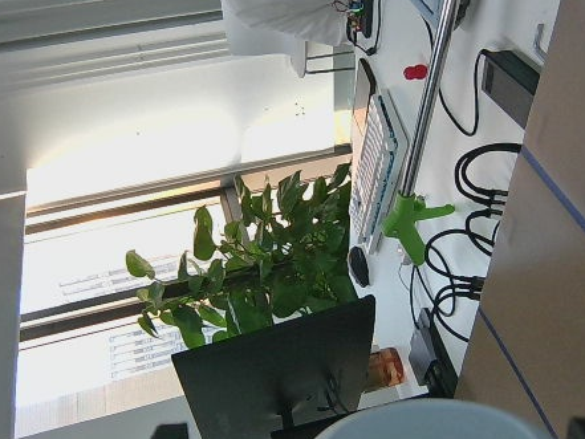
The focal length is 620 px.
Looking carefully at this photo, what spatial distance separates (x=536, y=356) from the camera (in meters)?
0.604

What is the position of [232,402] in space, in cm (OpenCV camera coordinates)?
(-9.8, 30.4, 103.6)

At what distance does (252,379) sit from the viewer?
0.996 metres

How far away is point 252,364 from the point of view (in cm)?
96.2

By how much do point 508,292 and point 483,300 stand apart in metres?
0.071

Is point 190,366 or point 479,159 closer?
point 479,159

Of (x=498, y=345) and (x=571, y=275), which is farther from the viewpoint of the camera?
(x=498, y=345)

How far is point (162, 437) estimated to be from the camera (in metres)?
0.139

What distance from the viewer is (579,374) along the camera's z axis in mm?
535

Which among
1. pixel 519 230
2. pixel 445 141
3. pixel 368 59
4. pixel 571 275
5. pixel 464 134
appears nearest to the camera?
pixel 571 275

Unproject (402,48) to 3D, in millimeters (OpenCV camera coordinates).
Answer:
(177, -275, 978)

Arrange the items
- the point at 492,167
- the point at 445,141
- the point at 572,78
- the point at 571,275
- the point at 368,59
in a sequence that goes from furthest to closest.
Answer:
the point at 368,59
the point at 445,141
the point at 492,167
the point at 571,275
the point at 572,78

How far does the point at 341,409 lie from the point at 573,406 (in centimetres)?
66.3

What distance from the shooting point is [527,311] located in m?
0.603

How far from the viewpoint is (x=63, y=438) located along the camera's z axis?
2.591m

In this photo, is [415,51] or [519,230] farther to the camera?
[415,51]

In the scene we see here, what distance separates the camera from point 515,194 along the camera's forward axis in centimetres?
57.6

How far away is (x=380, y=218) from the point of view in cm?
125.8

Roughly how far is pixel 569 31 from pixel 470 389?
508 millimetres

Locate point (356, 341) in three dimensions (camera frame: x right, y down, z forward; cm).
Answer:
(10.4, 20.0, 100.9)

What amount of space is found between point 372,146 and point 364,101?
0.124 m

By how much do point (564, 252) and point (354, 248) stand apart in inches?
41.01

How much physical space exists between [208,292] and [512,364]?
7.994ft
